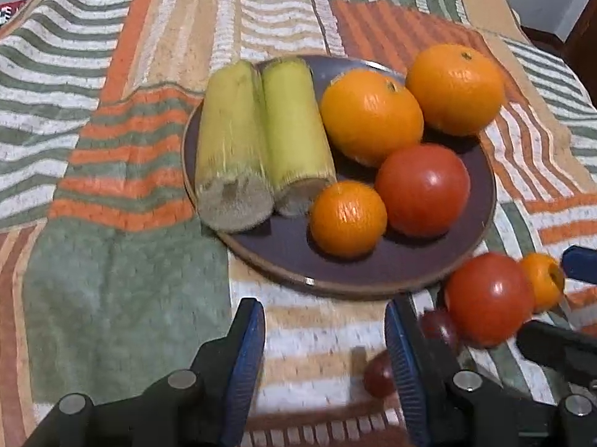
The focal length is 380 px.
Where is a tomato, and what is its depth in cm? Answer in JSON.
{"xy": [423, 183], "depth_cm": 17.9}
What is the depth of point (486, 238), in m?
0.213
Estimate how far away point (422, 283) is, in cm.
17.3
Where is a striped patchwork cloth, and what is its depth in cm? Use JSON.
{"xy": [36, 252], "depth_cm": 14.9}
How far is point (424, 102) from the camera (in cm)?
22.3
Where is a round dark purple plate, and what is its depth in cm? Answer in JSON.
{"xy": [279, 246], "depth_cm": 18.4}
